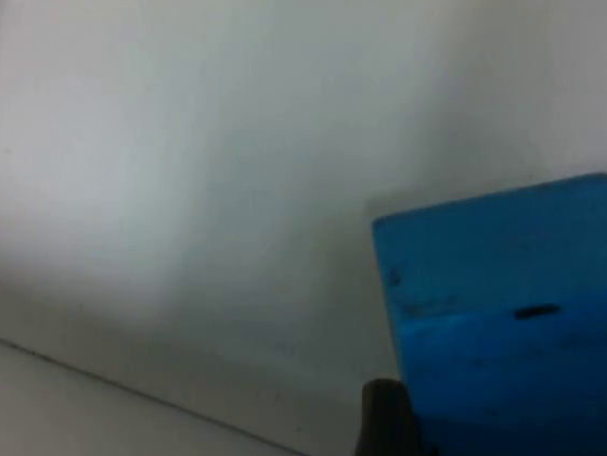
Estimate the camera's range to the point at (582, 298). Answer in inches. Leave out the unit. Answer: 3.6
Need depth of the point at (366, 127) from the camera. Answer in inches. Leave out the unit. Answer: 6.5
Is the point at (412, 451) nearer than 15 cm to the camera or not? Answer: yes
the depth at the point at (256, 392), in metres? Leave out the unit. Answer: 0.166
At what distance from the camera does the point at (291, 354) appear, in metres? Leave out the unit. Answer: 0.165
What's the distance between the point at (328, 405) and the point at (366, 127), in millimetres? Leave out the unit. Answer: 70
